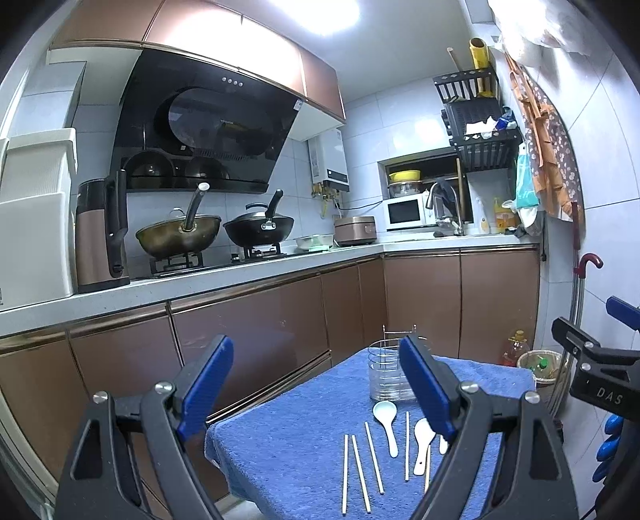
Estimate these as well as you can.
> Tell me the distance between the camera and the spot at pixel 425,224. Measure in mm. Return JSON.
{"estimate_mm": 1643}
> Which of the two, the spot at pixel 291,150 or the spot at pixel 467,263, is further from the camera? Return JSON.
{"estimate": "spot at pixel 291,150"}
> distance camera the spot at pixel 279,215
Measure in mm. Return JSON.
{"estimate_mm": 993}
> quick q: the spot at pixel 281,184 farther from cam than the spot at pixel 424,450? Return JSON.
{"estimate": true}
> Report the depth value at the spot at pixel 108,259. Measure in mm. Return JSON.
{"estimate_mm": 381}
